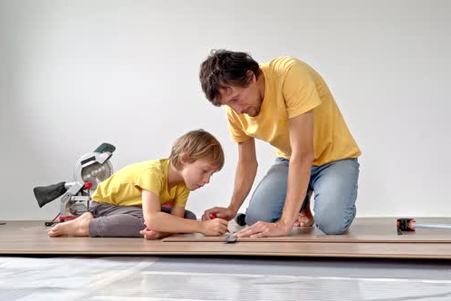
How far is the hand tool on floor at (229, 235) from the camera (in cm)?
183.6
